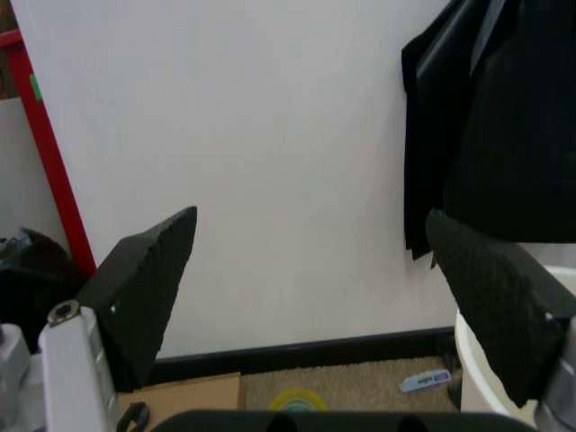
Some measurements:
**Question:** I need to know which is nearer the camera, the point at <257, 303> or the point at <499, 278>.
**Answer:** point at <499, 278>

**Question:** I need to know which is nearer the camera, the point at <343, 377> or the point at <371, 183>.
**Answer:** point at <371, 183>

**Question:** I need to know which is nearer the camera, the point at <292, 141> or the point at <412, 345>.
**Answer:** point at <292, 141>

